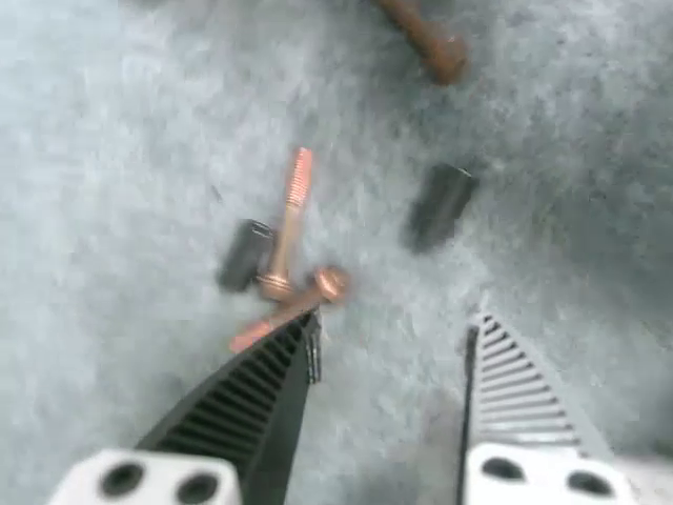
How far from the camera would you say the spot at pixel column 240, row 322 is? 25.0cm
How distant is the black sleeve near column 244, row 256 from the spot at pixel column 480, row 24? 15.3cm
Please determine how far apart the spot at pixel column 532, row 253 and the spot at pixel column 175, row 152 are. 18.7cm
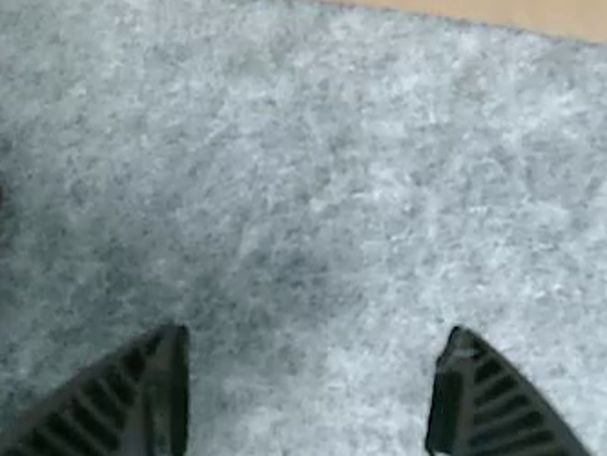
How far from the camera would you say the spot at pixel column 24, row 174 is? 17.0cm
How distant is the spot at pixel column 228, row 259 from the spot at pixel column 431, row 247? 4.0cm
Please determine how far apart the spot at pixel column 104, row 82 and the spot at pixel column 24, row 174 are. 2.6cm
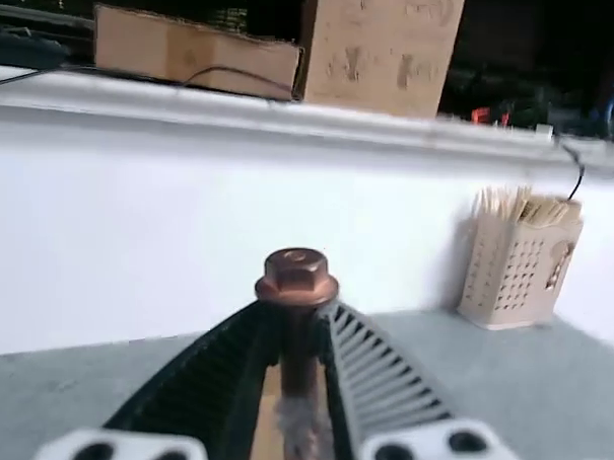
How far from the camera would you say the spot at pixel column 348, row 419 is? 8.4cm
How distant is the spot at pixel column 205, row 313 from the spot at pixel column 461, row 435? 47.3cm
Please determine how far apart the spot at pixel column 249, row 112 and the spot at pixel column 349, row 25 are. 13.5cm
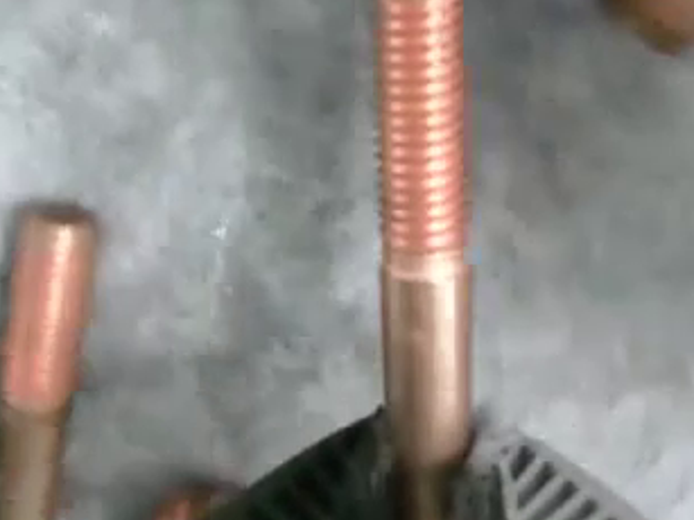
How far from the camera would you say the copper bolt near column 421, row 283 is? 10.8cm
How distant is the copper bolt near column 421, row 283 from the spot at pixel column 516, row 338? 4.3cm
Please determine how far apart the spot at pixel column 573, row 73 and the spot at pixel column 256, row 512 are. 6.4cm
